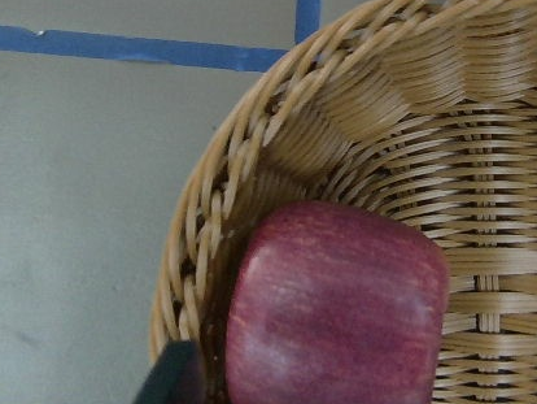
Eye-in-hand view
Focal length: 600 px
(1) How far do I need to slide sideways to line up with the purple apple?
Solution: left: 1.1 centimetres
(2) How far forward is the purple apple, measured from the fingertips along where the gripper points?
Solution: about 1.7 centimetres
(3) wrist view, how much up or down to line the jaws with the purple apple?
Solution: up: 0.7 centimetres
